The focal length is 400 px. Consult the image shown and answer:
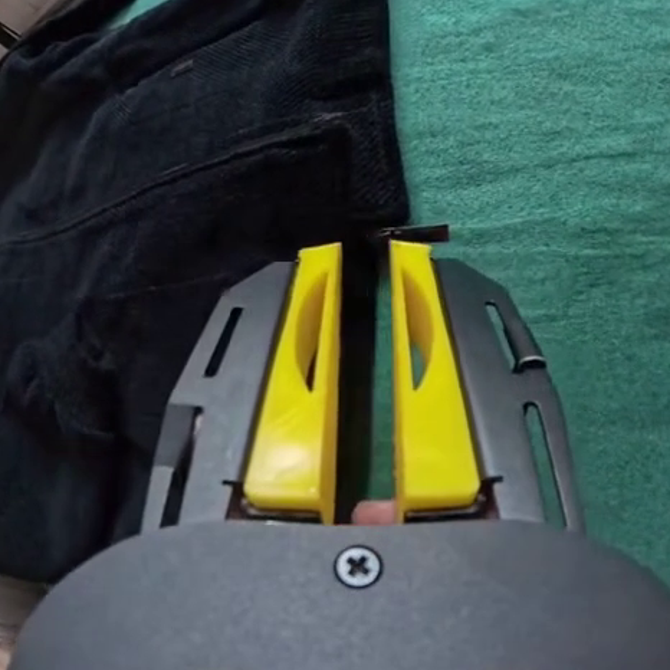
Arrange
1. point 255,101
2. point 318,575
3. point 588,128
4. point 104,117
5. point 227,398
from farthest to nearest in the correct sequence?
point 104,117, point 255,101, point 588,128, point 227,398, point 318,575

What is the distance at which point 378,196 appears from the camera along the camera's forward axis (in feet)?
0.71

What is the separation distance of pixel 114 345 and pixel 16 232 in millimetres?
284

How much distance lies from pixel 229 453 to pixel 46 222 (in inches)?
18.36

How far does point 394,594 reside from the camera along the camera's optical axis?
1.86 inches

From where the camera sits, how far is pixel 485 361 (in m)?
0.08

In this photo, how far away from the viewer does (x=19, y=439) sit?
0.33 metres

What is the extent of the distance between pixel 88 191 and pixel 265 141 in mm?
234

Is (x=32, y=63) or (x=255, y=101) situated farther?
(x=32, y=63)

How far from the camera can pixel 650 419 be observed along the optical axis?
0.16m

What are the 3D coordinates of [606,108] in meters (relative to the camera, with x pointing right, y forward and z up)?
(0.161, 0.180, 0.129)

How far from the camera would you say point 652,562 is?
0.15m

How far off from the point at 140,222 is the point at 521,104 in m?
0.30

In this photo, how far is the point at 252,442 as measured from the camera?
7.3 centimetres

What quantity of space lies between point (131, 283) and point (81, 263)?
3.55 inches

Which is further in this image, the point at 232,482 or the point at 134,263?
the point at 134,263

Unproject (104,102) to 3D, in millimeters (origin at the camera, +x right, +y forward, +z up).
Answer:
(-272, 371, 251)

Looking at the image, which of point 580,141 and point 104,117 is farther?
point 104,117

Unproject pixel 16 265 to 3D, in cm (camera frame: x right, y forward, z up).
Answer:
(-38.2, 39.6, 6.5)

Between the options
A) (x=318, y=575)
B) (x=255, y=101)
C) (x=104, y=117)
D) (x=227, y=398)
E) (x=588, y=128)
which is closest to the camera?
(x=318, y=575)

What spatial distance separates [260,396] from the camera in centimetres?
7.9

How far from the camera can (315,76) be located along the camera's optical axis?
0.775ft

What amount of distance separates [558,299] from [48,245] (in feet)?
1.55
